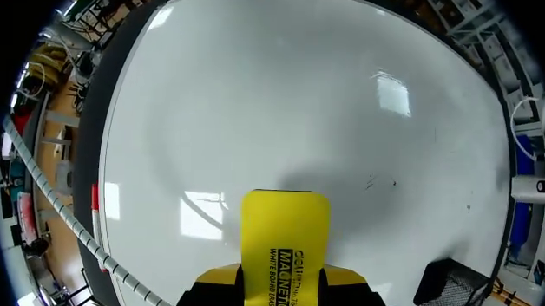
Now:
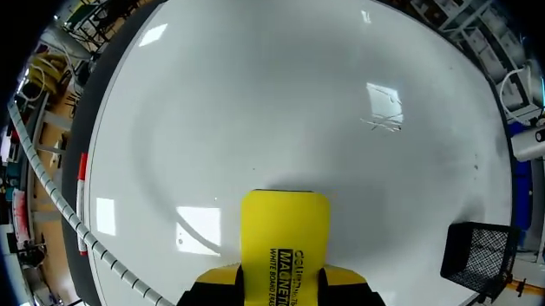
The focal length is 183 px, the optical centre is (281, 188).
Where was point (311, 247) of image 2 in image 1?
moved
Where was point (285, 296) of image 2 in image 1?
moved
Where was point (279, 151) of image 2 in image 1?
hidden
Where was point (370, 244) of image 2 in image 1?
hidden
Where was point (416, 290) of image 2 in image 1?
out of view
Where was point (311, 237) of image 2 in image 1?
moved
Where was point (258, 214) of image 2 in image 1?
moved
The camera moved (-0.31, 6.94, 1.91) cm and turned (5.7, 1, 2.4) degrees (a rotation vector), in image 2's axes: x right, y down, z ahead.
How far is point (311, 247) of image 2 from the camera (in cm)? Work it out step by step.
Match in image 1: it moved, so can't triangulate
Estimated depth ≈ 9.4 cm
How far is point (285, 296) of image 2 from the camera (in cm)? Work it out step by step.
Match in image 1: it moved, so can't triangulate
Estimated depth ≈ 9.1 cm
